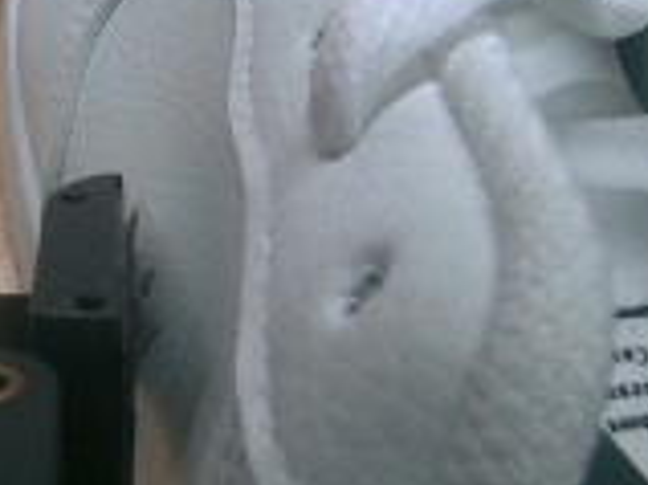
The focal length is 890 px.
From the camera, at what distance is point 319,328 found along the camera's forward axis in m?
0.071

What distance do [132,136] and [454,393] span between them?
5.7 centimetres

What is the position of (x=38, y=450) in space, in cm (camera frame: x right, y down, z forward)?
(-2.2, 1.6, 6.4)

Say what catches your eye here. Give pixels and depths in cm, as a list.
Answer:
- side wall (336, 389): 6.9 cm

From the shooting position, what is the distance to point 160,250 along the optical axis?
0.096m

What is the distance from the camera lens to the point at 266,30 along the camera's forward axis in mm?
90

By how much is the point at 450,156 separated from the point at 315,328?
0.017 metres

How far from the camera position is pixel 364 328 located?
6.8 centimetres

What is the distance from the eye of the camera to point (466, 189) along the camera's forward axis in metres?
0.069

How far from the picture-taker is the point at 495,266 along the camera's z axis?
0.064m

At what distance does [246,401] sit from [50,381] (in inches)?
0.66

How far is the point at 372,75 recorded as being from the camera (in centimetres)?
7.6

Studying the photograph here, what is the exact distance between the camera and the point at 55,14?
0.392ft

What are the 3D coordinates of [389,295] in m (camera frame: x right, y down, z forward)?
(0.004, 0.004, 0.068)
